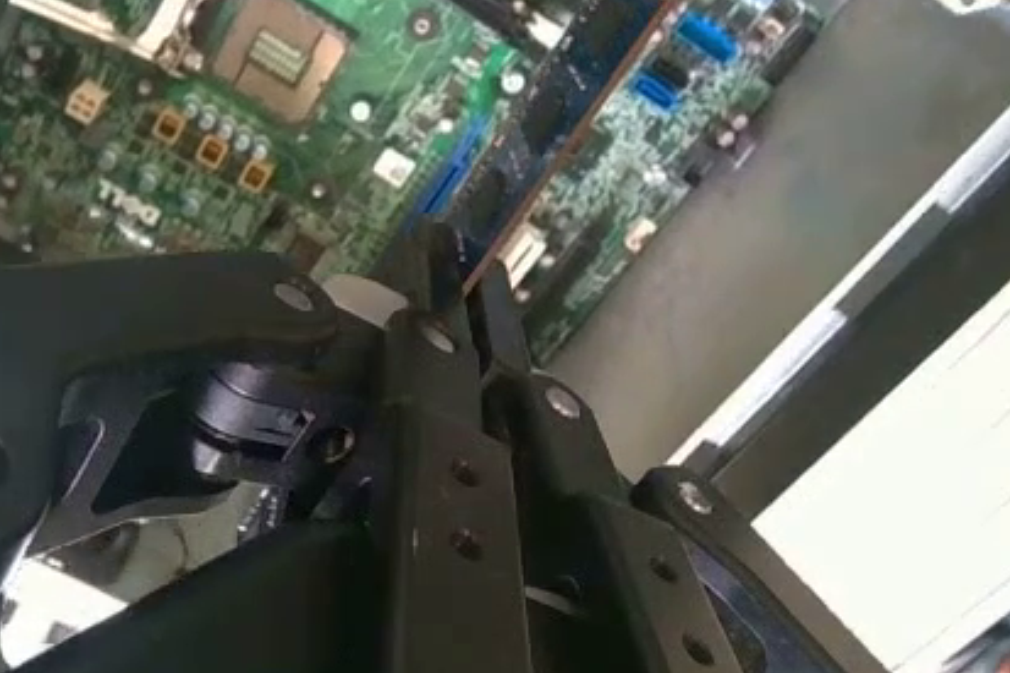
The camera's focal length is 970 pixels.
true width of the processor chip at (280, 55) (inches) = 1.6
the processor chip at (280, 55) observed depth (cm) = 35.2
